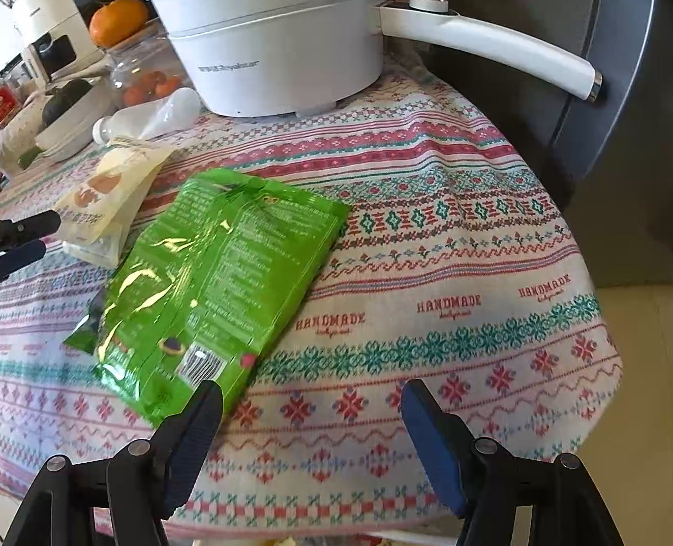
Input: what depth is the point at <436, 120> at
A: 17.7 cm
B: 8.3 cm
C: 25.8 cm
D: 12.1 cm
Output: C
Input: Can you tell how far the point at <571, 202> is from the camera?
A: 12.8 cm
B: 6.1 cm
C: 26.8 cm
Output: C
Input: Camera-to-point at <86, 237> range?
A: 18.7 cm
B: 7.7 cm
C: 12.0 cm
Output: A
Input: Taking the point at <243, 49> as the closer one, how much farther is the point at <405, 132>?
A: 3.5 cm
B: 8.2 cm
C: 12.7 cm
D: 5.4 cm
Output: D
